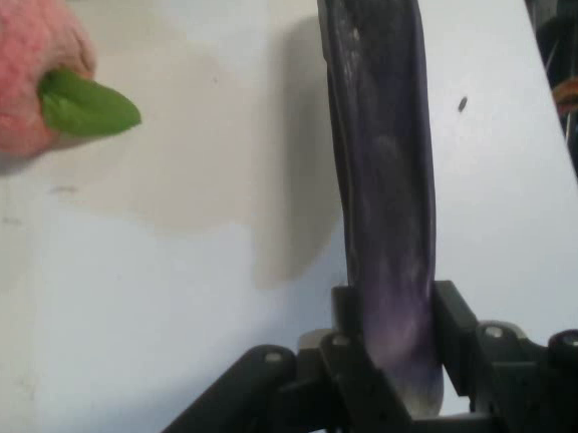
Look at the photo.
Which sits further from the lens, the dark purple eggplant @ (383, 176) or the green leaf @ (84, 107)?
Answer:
green leaf
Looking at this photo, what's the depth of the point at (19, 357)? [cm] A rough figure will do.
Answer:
26
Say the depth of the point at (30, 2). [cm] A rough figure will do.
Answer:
22
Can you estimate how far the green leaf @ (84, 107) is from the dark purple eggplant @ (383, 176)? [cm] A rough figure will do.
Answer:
14
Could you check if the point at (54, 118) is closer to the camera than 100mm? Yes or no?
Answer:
no
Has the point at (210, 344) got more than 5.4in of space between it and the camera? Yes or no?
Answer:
yes
